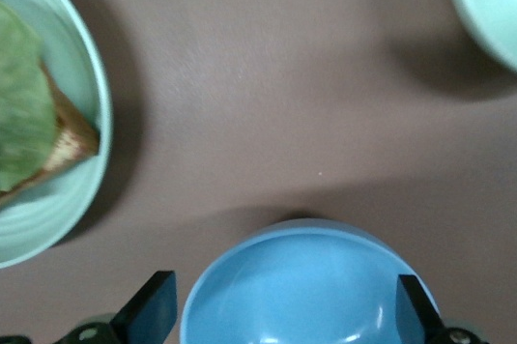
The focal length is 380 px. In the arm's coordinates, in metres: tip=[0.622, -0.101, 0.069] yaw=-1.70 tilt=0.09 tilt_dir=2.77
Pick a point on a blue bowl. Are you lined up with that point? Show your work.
Blue bowl: at (305, 304)
Going straight down, the gripper lands at: (294, 245)
Gap right in the picture ≈ 0.005 m
Gap up in the picture ≈ -0.041 m
Picture right, in the arm's axes = (cos(yaw), sin(yaw)) = (cos(-1.70), sin(-1.70)) = (-0.129, -0.992)
Picture up, in the arm's axes = (-sin(yaw), cos(yaw)) = (0.992, -0.129)
Move = gap right * picture right + gap up * picture up = 0.005 * (-0.129, -0.992) + (-0.041) * (0.992, -0.129) = (-0.041, 0.000) m
Target = tip + move = (0.622, -0.101) + (-0.041, 0.000) = (0.581, -0.101) m
Length of the move = sqrt((-0.041)^2 + 0.000^2) = 0.041 m
Lined up (within 0.02 m)? 0.041 >= 0.02, so no
